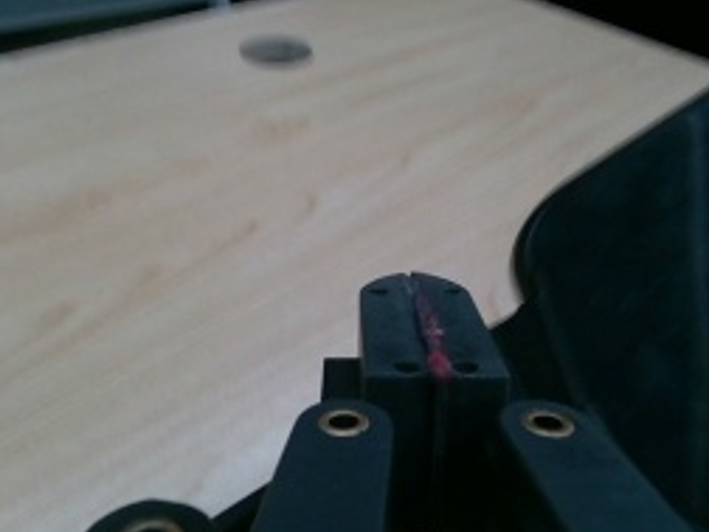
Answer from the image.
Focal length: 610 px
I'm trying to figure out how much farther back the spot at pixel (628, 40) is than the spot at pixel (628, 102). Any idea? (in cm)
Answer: It's 8.2 cm deeper.
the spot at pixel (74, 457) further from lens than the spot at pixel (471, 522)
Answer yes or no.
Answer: yes
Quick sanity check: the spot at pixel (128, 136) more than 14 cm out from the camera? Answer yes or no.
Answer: yes
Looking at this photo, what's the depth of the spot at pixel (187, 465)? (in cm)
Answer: 18.0 cm or so.
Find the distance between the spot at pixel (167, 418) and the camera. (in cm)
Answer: 19.3 cm, roughly.
